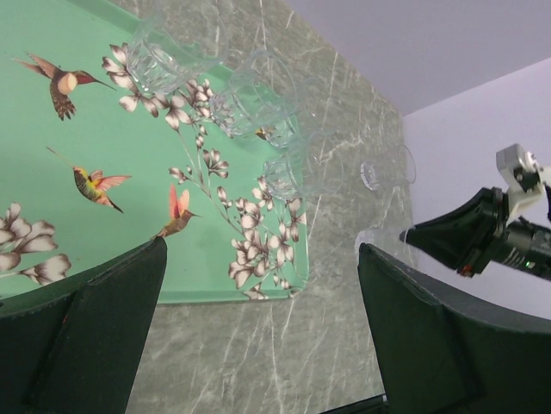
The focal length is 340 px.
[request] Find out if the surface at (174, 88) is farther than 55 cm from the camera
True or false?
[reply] false
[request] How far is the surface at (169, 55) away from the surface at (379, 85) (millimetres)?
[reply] About 643 mm, straight-line.
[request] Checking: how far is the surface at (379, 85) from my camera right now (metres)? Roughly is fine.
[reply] Close to 0.88 m.
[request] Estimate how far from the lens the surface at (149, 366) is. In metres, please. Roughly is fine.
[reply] Around 0.32 m.
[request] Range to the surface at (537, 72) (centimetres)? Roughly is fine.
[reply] Roughly 78 cm.
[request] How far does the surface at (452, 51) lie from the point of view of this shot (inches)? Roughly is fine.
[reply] It's 30 in away.
